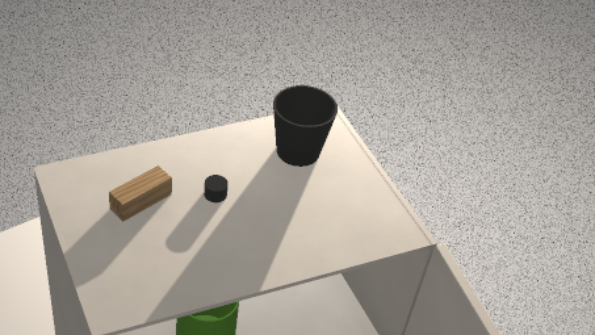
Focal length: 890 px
I'd like the distance from the camera to the cup at (302,111). Answer in a sentence. Answer: The cup at (302,111) sits about 128 centimeters away.
camera to the block at (139,193) distance pls
Tell me briefly. Answer: Looks like 115 centimeters.
Is the cylinder at (216,188) nearer than 300 centimeters to the camera or not? Answer yes or no. Answer: yes
Depth estimate for the surface at (302,171), please. Answer in a sentence. Answer: That's 126 centimeters.
